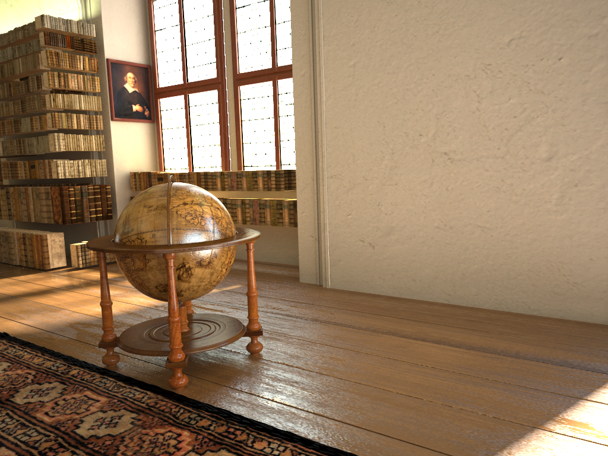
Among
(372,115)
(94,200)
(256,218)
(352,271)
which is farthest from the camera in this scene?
(94,200)

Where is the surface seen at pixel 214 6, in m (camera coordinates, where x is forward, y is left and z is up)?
(8.15, 1.38, 3.59)

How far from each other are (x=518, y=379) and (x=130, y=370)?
278cm

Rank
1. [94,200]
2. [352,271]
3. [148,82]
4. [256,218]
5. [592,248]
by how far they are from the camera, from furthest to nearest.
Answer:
[148,82] > [94,200] > [256,218] > [352,271] > [592,248]

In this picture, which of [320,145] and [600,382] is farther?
[320,145]

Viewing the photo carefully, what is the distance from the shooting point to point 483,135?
16.7 ft

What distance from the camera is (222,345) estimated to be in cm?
380

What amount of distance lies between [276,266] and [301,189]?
66.8 inches

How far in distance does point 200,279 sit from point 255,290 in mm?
547

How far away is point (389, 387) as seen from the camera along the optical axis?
3.51 meters

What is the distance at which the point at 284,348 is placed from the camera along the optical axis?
4.33 m

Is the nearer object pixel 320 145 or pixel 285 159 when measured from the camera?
pixel 320 145

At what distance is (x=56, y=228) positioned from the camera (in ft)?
32.9

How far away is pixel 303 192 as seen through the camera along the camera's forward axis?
6561 millimetres

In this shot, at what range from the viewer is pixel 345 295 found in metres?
5.99

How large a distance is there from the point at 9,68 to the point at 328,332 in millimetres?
7317

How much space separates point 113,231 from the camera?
9092 mm

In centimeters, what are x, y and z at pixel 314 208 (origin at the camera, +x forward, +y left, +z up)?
(647, -14, 37)

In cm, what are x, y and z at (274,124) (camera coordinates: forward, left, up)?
(783, 45, 169)

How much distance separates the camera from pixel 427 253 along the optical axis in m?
5.58

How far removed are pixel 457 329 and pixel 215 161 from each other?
17.4ft

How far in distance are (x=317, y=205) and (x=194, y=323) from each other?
2.63 metres
